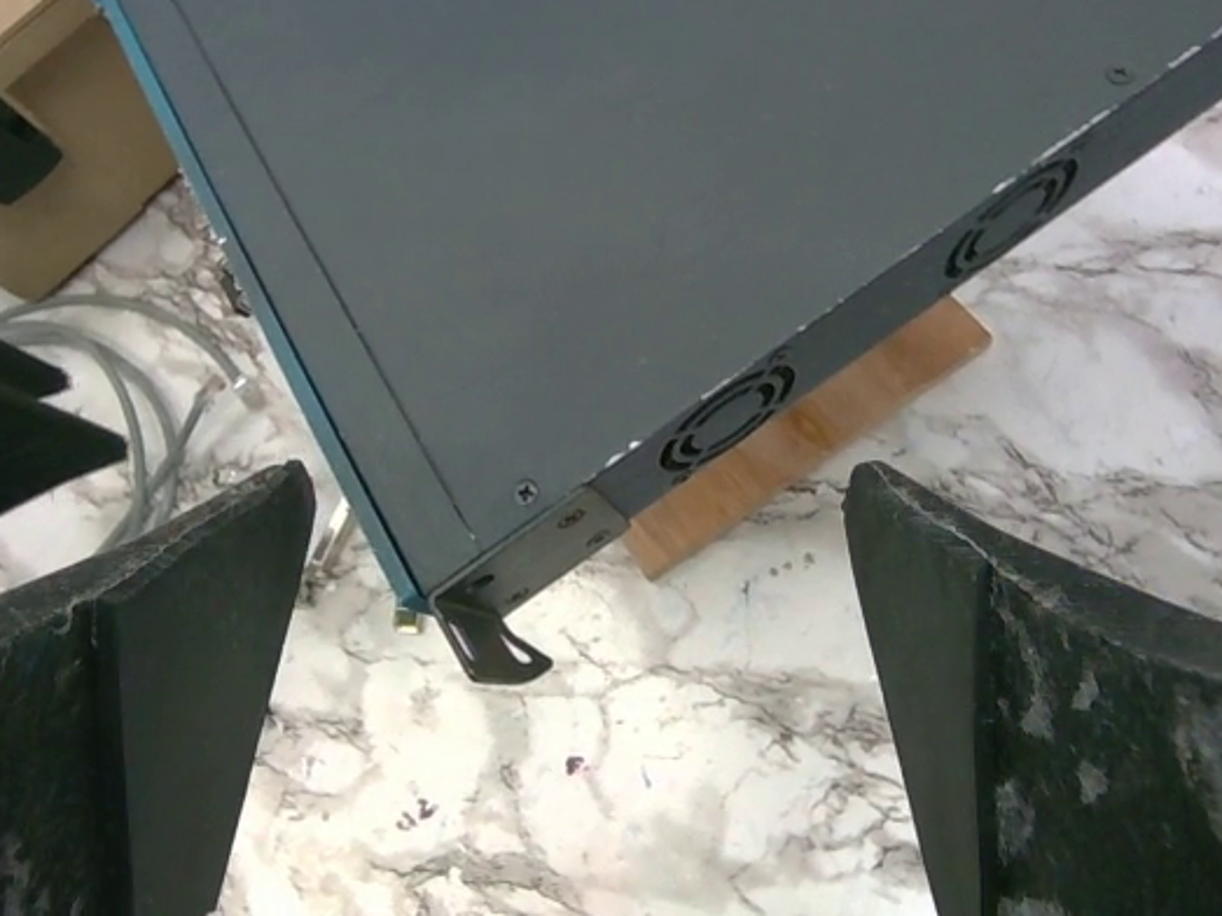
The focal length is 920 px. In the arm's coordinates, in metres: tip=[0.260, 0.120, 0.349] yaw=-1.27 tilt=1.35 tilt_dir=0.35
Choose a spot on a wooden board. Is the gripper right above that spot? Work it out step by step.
Wooden board: pixel (938, 342)
Where the gripper would land: (752, 716)
Error right in the picture ≈ 0.113 m
Error up in the picture ≈ 0.182 m
Picture right, in the arm's axes = (cos(yaw), sin(yaw)) = (cos(-1.27), sin(-1.27)) = (0.296, -0.955)
Picture up, in the arm's axes = (-sin(yaw), cos(yaw)) = (0.955, 0.296)
Move = error right × picture right + error up × picture up = 0.113 × (0.296, -0.955) + 0.182 × (0.955, 0.296) = (0.207, -0.054) m
New position = tip + move = (0.260, 0.120) + (0.207, -0.054) = (0.467, 0.066) m
Distance to move = √(0.207² + (-0.054)²) = 0.214 m
Lined up (within 0.02 m)? 0.214 ≥ 0.02, so no
